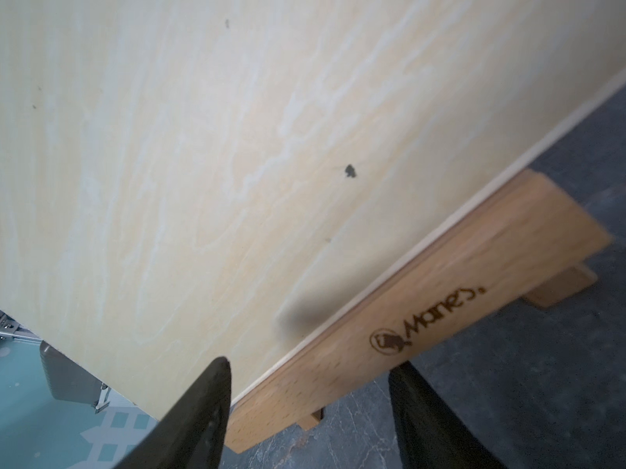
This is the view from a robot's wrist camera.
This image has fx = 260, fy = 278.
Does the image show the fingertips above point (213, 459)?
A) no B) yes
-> B
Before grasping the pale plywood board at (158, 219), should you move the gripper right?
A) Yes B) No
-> B
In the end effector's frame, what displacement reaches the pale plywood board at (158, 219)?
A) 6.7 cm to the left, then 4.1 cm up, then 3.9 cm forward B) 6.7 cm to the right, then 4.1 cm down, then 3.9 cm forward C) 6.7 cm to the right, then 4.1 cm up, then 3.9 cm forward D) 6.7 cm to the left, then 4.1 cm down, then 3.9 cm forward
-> A
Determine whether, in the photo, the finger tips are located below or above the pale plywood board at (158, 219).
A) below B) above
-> A
